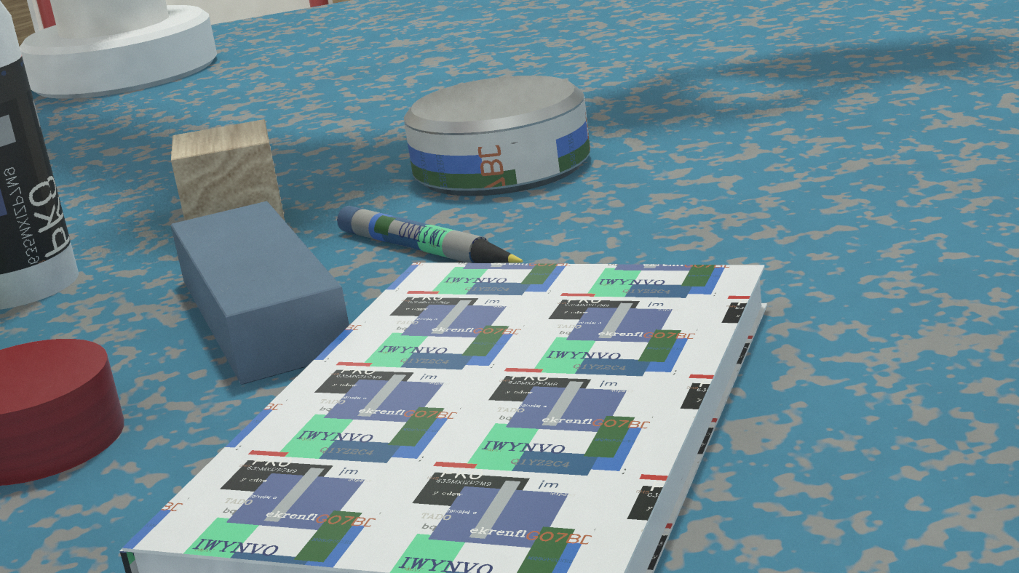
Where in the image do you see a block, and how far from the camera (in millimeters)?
(259,290), 489 millimeters

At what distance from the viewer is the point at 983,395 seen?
408 millimetres

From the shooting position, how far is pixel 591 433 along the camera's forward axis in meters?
0.385

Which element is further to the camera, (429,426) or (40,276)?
(40,276)

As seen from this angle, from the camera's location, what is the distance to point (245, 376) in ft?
1.576

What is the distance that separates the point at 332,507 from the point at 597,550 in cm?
7.5

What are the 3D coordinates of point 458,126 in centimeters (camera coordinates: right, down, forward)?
(-2.3, -7.1, 62.6)

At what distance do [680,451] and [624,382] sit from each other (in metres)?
0.044

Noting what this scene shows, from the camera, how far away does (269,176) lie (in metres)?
0.614

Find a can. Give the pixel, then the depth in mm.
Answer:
(497,135), 622 mm

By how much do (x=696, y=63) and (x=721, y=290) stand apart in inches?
14.68

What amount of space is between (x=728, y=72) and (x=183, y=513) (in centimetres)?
49.4

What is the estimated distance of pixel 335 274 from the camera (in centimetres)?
56.9

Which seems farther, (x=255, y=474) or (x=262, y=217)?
(x=262, y=217)

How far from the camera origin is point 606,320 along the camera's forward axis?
454 millimetres

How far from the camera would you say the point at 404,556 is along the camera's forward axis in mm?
340

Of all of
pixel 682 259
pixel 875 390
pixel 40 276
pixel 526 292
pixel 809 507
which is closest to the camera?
pixel 809 507

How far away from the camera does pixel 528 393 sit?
413mm

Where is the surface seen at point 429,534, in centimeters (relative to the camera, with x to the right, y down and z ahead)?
(-2.0, 6.1, 34.8)
